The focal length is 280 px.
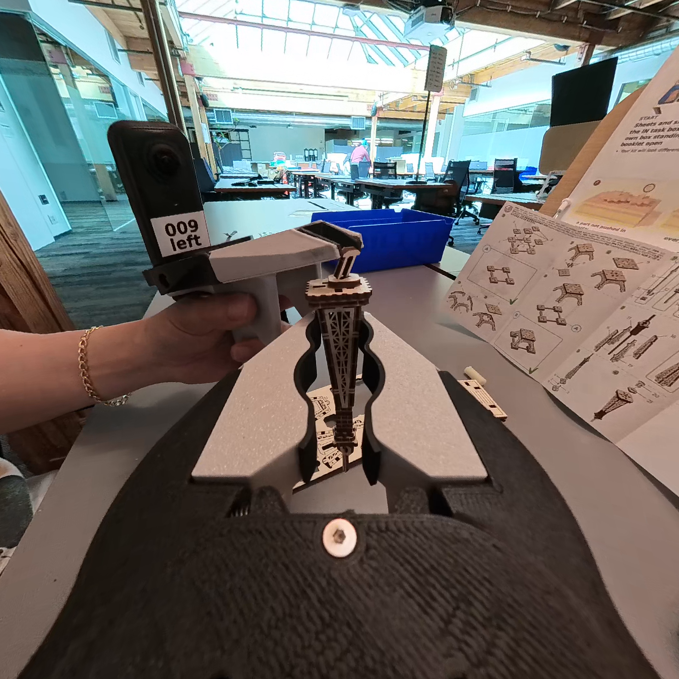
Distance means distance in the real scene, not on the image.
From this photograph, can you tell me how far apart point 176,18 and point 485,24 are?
4.71m

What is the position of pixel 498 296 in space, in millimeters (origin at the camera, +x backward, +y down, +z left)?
(-380, -57, -212)

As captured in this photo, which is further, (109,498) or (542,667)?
(109,498)

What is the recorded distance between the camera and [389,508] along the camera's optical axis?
0.08 metres

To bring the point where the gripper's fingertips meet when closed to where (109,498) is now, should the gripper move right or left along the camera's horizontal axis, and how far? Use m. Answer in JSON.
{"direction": "left", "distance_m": 0.164}

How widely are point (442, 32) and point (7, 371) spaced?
6.09 meters

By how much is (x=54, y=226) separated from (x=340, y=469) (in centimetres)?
560.5

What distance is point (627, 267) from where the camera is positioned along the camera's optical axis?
28.3 cm

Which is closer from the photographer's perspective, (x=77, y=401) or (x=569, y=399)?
(x=77, y=401)

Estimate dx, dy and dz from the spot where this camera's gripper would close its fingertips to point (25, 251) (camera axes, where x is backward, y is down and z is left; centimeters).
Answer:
(-52.7, -19.6, 74.9)

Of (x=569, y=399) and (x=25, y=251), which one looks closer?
(x=569, y=399)

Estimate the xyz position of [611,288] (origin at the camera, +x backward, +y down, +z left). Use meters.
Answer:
(-0.289, -0.052, -0.276)

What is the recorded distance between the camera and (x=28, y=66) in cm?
353.9

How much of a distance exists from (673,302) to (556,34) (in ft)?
25.36

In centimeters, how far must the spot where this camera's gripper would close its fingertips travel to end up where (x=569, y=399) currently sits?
27.0

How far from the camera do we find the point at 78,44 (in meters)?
3.87

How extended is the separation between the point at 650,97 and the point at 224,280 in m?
0.51

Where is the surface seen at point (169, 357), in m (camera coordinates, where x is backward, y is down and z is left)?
(-0.216, 0.014, 0.129)

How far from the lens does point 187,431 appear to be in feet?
0.24

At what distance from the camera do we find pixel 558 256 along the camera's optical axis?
0.34 metres

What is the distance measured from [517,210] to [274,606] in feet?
1.46

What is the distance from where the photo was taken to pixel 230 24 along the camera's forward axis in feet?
15.20

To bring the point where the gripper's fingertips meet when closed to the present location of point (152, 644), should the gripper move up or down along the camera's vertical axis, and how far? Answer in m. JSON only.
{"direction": "down", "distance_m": 0.056}

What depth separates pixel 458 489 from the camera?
61 mm

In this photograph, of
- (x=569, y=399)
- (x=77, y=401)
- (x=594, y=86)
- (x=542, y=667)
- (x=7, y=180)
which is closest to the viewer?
(x=542, y=667)

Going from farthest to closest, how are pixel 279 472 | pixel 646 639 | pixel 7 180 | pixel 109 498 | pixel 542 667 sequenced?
pixel 7 180 > pixel 109 498 > pixel 646 639 > pixel 279 472 > pixel 542 667

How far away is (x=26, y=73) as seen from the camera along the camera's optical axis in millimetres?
3556
